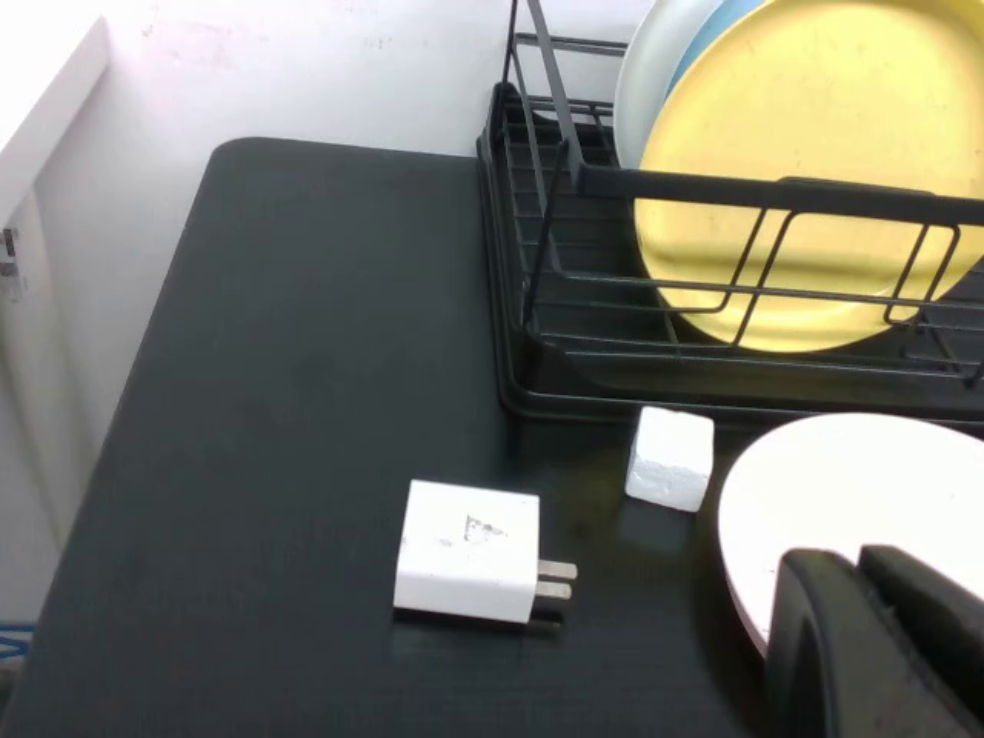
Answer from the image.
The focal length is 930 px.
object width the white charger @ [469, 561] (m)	0.049
